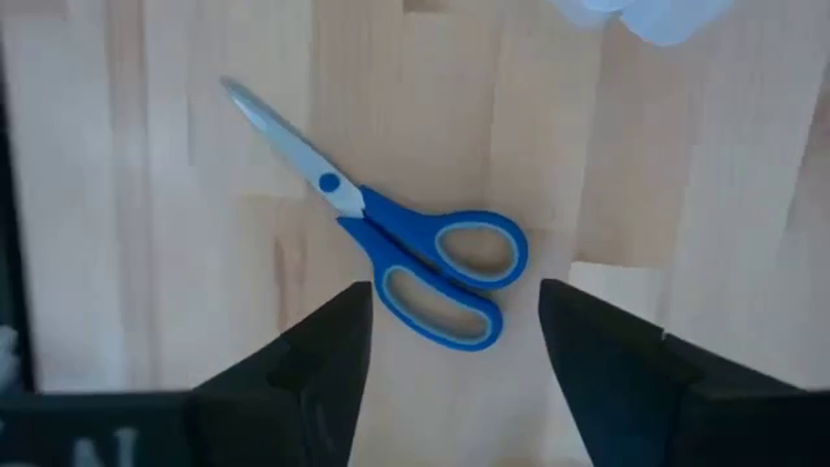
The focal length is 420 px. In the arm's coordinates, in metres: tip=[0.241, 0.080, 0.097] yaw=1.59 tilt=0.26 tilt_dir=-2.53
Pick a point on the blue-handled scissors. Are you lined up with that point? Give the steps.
Blue-handled scissors: at (388, 247)
Going straight down, the gripper lands at: (465, 238)
Offset right in the image ≈ -0.040 m
Offset up in the image ≈ -0.005 m
Image right, in the arm's axes = (cos(yaw), sin(yaw)) = (cos(1.59), sin(1.59)) = (-0.019, 1.000)
Image up, in the arm's axes = (-sin(yaw), cos(yaw)) = (-1.000, -0.019)
Move = offset right · image right + offset up · image up = -0.040 · (-0.019, 1.000) + (-0.005) · (-1.000, -0.019) = (0.006, -0.040) m
New position = tip + move = (0.241, 0.080) + (0.006, -0.040) = (0.247, 0.040) m
Distance to move = √(0.006² + (-0.040)²) = 0.040 m
Lined up (within 0.02 m)? 0.040 ≥ 0.02, so no
